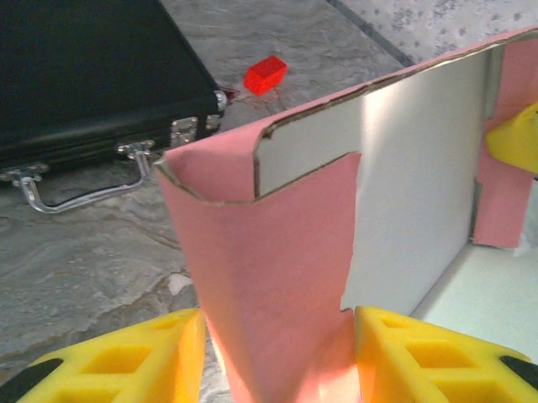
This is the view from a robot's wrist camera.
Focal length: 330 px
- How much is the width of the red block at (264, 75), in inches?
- 1.5 inches
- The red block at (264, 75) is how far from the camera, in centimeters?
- 44.9 centimeters
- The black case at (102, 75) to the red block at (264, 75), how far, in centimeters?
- 21.0 centimeters
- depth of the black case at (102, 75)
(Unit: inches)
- 12.3 inches
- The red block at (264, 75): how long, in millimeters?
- 67 millimeters
